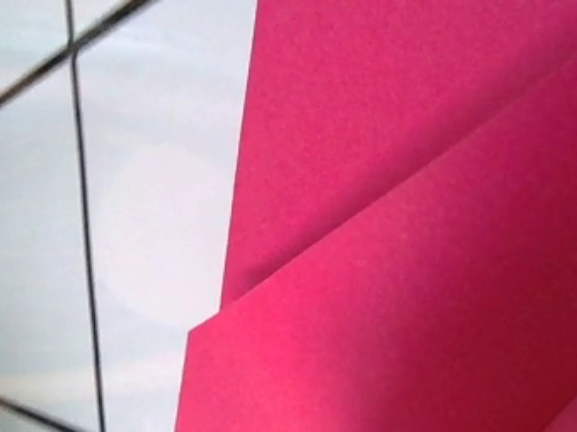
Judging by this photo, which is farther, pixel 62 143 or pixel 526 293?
pixel 62 143

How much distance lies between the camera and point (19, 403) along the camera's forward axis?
22.3 centimetres

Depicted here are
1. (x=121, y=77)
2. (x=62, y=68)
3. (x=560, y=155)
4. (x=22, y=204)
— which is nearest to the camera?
(x=560, y=155)

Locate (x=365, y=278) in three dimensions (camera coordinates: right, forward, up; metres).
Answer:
(0.010, 0.088, -0.008)

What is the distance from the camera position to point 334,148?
0.313ft

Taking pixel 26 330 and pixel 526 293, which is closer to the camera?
pixel 526 293

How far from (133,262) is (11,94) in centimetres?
9.3

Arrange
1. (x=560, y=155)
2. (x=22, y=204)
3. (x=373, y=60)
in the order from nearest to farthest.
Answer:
(x=560, y=155)
(x=373, y=60)
(x=22, y=204)

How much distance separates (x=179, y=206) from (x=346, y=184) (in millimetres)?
51

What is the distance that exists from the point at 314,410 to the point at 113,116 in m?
0.09

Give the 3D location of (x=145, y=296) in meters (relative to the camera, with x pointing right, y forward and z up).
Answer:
(-0.031, 0.148, -0.018)

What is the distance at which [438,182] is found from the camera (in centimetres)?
7.8

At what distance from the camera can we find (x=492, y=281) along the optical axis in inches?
2.86

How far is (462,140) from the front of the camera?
7.5 cm

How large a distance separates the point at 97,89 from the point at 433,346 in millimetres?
114

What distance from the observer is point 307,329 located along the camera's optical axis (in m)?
0.10

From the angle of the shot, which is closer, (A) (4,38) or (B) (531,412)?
(B) (531,412)

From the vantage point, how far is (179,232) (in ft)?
0.44

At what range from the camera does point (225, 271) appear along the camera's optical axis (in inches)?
4.68

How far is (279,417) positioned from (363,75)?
0.05m

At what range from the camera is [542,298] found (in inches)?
2.68

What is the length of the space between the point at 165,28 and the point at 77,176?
55mm

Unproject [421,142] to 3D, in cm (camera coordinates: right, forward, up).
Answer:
(1.6, 8.3, 0.9)
